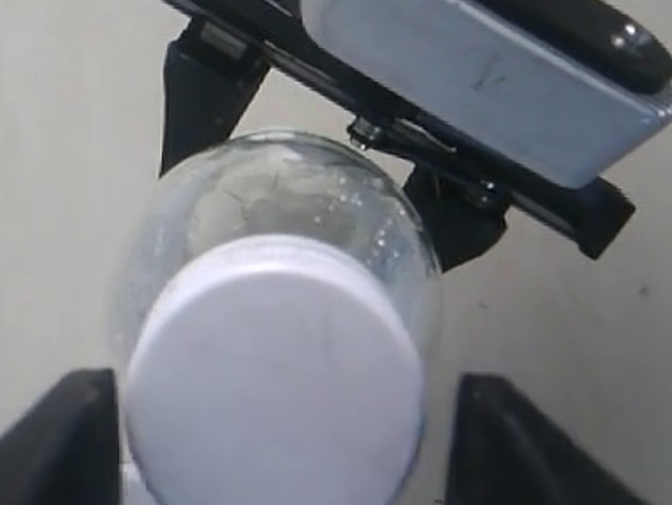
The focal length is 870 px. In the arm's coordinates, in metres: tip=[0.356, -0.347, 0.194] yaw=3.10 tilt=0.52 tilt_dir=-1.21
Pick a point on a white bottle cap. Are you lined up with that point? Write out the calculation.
White bottle cap: at (274, 395)
Spot straight below the gripper: (296, 437)
Error right in the image ≈ 0.001 m
Error up in the image ≈ 0.007 m
Image right, in the arm's axes = (cos(yaw), sin(yaw)) = (cos(3.10), sin(3.10)) = (-0.999, 0.042)
Image up, in the arm's axes = (-sin(yaw), cos(yaw)) = (-0.042, -0.999)
Move = error right × image right + error up × image up = 0.001 × (-0.999, 0.042) + 0.007 × (-0.042, -0.999) = (-0.001, -0.007) m
Goal = tip + move = (0.356, -0.347) + (-0.001, -0.007) = (0.355, -0.354) m
Distance to move = √((-0.001)² + (-0.007)²) = 0.007 m
Lined up (within 0.02 m)? 0.007 < 0.02, so yes
